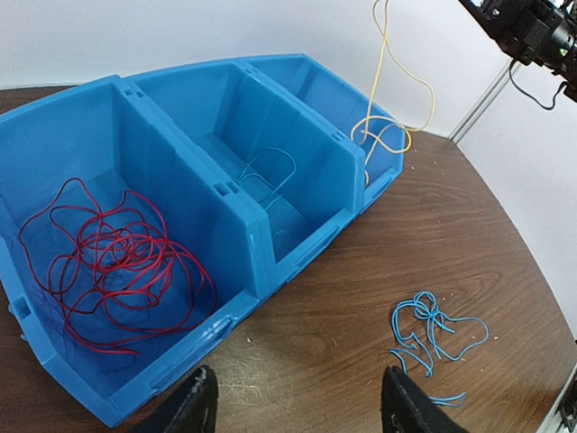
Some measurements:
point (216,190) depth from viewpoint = 19.4 cm.
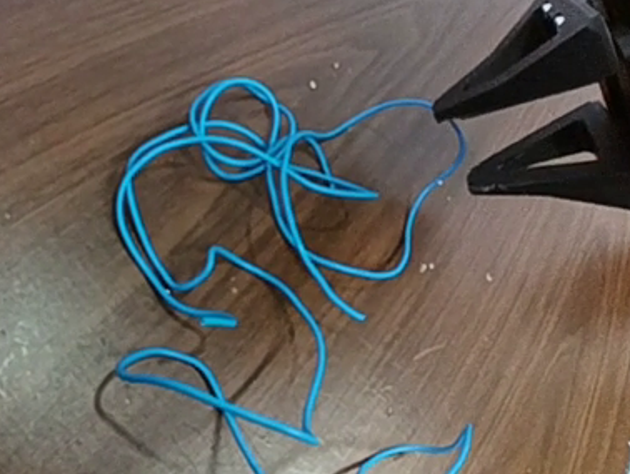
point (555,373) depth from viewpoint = 26.0 cm.
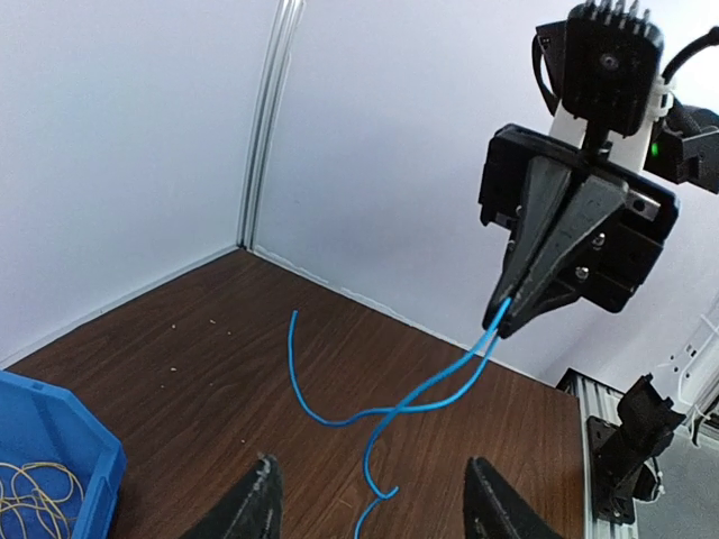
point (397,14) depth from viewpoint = 52.2 cm.
